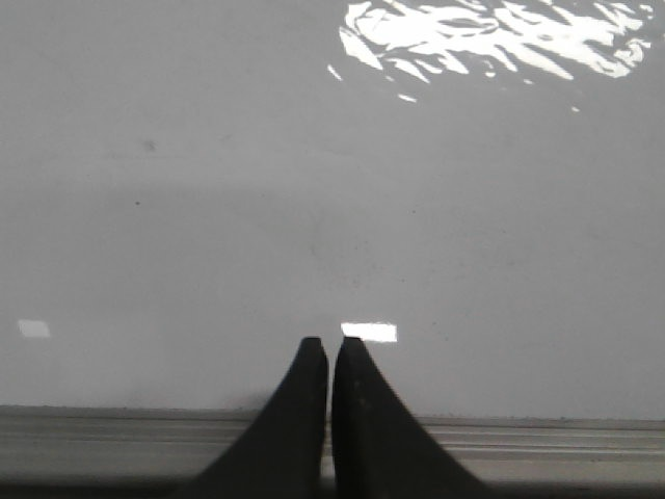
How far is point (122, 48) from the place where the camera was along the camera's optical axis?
0.523ft

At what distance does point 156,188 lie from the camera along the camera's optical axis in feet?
0.52

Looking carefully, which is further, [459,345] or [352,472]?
[459,345]

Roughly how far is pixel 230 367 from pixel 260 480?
0.315 ft

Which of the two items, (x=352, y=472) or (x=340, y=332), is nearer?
(x=352, y=472)

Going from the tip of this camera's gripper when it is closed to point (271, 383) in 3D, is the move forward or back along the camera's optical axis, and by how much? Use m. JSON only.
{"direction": "forward", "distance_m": 0.038}

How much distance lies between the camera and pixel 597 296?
0.521 feet

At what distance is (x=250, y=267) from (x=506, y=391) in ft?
0.28

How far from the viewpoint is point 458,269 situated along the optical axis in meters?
0.16

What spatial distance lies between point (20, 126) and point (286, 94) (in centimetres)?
8.1

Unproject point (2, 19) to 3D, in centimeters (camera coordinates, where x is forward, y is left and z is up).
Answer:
(15.8, 10.2, 6.4)

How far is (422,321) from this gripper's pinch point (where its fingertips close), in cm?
4.9

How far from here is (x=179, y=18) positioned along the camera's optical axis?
0.16 meters

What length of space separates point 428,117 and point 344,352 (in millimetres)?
89

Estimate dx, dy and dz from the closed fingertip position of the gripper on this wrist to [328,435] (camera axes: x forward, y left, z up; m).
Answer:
(0.001, 0.001, -0.014)

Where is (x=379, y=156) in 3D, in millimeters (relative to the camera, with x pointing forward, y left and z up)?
(160, -15, 23)

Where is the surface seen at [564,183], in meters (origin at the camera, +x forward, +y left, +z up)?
(0.163, -0.073, 0.014)

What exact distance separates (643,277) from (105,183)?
6.62 inches

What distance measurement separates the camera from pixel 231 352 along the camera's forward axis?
15.6 centimetres

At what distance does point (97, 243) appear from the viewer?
0.16 metres

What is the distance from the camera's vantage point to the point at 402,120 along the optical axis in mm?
162

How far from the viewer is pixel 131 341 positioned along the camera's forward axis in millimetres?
156

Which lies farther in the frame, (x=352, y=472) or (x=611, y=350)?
(x=611, y=350)

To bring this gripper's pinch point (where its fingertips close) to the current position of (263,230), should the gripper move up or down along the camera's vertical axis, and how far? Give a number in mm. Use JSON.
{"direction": "up", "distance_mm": 33}

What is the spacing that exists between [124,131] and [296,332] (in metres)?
0.08
